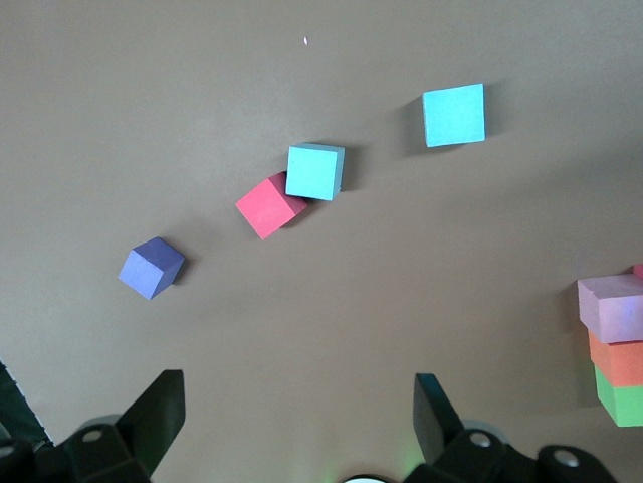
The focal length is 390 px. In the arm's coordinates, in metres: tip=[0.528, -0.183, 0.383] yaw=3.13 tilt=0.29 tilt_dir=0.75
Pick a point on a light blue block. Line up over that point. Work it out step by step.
Light blue block: pixel (315, 165)
Spot straight below the gripper: (378, 210)
Error right in the picture ≈ -0.070 m
Error up in the picture ≈ 0.066 m
Picture right, in the arm's axes = (cos(yaw), sin(yaw)) = (cos(3.13), sin(3.13)) = (-1.000, 0.012)
Picture up, in the arm's axes = (-sin(yaw), cos(yaw)) = (-0.012, -1.000)
Move = error right × picture right + error up × picture up = -0.070 × (-1.000, 0.012) + 0.066 × (-0.012, -1.000) = (0.069, -0.067) m
Target = tip + move = (0.528, -0.183) + (0.069, -0.067) = (0.597, -0.250) m
Distance to move = √(0.069² + (-0.067)²) = 0.096 m
Lined up before the move (within 0.02 m)? 0.096 ≥ 0.02, so no
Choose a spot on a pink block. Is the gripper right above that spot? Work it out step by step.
Pink block: pixel (266, 206)
Spot straight below the gripper: (378, 210)
Error right in the picture ≈ -0.136 m
Error up in the picture ≈ 0.014 m
Picture right, in the arm's axes = (cos(yaw), sin(yaw)) = (cos(3.13), sin(3.13)) = (-1.000, 0.012)
Picture up, in the arm's axes = (-sin(yaw), cos(yaw)) = (-0.012, -1.000)
Move = error right × picture right + error up × picture up = -0.136 × (-1.000, 0.012) + 0.014 × (-0.012, -1.000) = (0.136, -0.016) m
Target = tip + move = (0.528, -0.183) + (0.136, -0.016) = (0.664, -0.199) m
Distance to move = √(0.136² + (-0.016)²) = 0.137 m
Lined up (within 0.02 m)? 0.137 ≥ 0.02, so no
